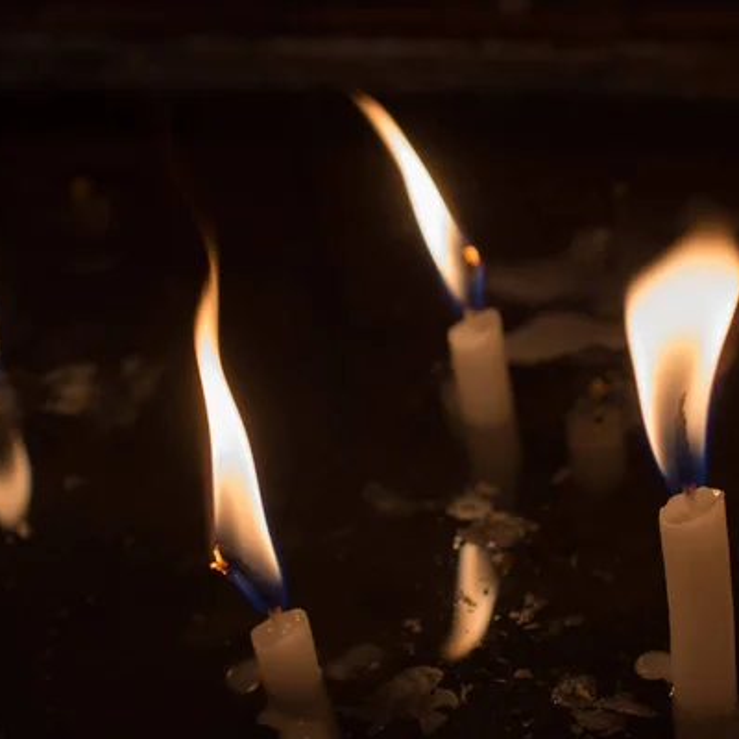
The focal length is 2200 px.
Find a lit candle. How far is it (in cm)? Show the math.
Position in the image: (678, 440)
Edge pixels: (682, 241), (701, 725)
Span in the image = sqrt((701 - 682)**2 + (725 - 241)**2) = 484 px
Real span ~ 8.1 cm
Distance = focal length * real span / span in the image = 2200 * 8.1 / 484 = 36.8 cm
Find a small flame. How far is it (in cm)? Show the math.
Position in the image: (231, 455)
Edge pixels: (209, 255), (257, 581)
Span in the image = sqrt((257 - 209)**2 + (581 - 255)**2) = 330 px
Real span ~ 5.8 cm
Distance = focal length * real span / span in the image = 2200 * 5.8 / 330 = 38.7 cm
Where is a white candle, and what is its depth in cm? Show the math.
Position in the image: (699, 605)
Edge pixels: (693, 490), (706, 719)
Span in the image = sqrt((706 - 693)**2 + (719 - 490)**2) = 229 px
Real span ~ 3.8 cm
Distance = focal length * real span / span in the image = 2200 * 3.8 / 229 = 36.5 cm
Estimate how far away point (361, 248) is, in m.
0.563
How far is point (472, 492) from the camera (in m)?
0.458
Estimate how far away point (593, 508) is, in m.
0.448
